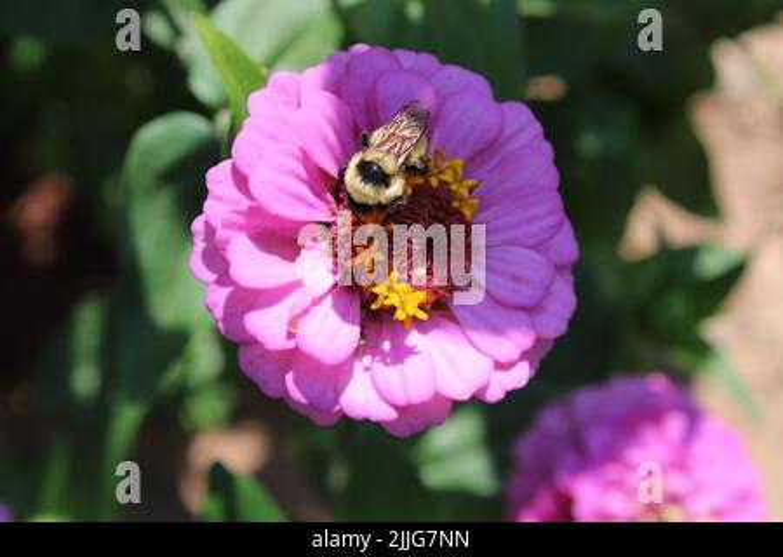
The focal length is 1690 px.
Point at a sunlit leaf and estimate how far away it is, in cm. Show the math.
Location: (230, 67)
Edge pixels: (197, 13), (246, 115)
Span in the image = sqrt((246 - 197)^2 + (115 - 13)^2) = 113 px
Real span: about 1.8 cm
Depth = focal length * real span / span in the image = 1690 * 1.8 / 113 = 26.9 cm
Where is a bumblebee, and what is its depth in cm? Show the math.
Location: (387, 162)
Edge pixels: (355, 213), (421, 107)
Span in the image = sqrt((421 - 355)^2 + (213 - 107)^2) = 125 px
Real span: about 1.9 cm
Depth = focal length * real span / span in the image = 1690 * 1.9 / 125 = 25.7 cm
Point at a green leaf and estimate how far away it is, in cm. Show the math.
Location: (166, 214)
Edge pixels: (162, 326), (171, 114)
Span in the image = sqrt((171 - 162)^2 + (326 - 114)^2) = 212 px
Real span: about 3.7 cm
Depth = focal length * real span / span in the image = 1690 * 3.7 / 212 = 29.5 cm
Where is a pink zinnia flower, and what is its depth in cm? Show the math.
Location: (387, 317)
Edge pixels: (237, 136), (536, 362)
Span in the image = sqrt((536 - 237)^2 + (362 - 136)^2) = 375 px
Real span: about 5.7 cm
Depth = focal length * real span / span in the image = 1690 * 5.7 / 375 = 25.7 cm
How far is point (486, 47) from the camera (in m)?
0.290
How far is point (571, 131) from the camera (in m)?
0.375
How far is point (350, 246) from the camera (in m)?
0.263
